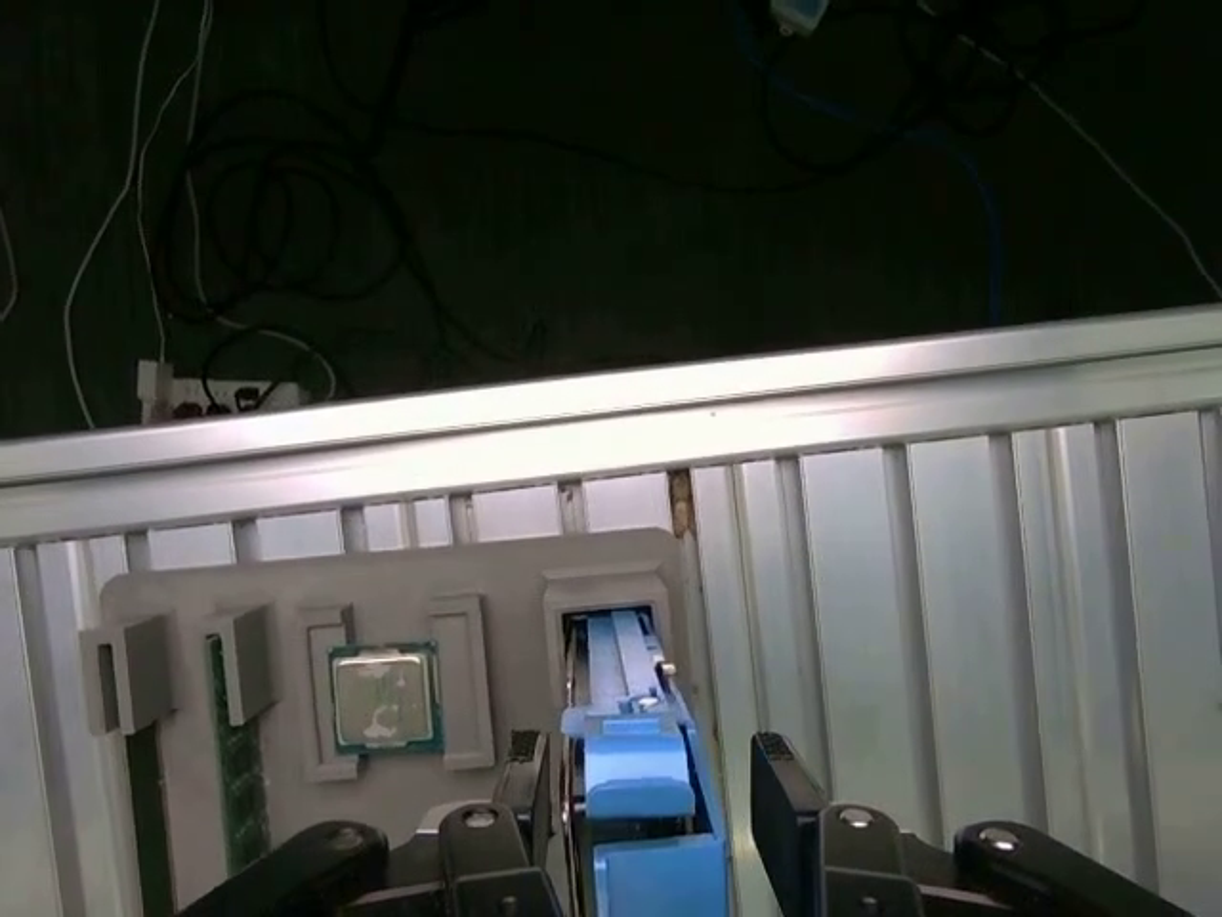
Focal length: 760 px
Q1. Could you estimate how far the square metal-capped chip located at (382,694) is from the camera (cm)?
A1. It's 25.5 centimeters away.

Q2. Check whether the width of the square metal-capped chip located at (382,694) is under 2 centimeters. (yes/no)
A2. no

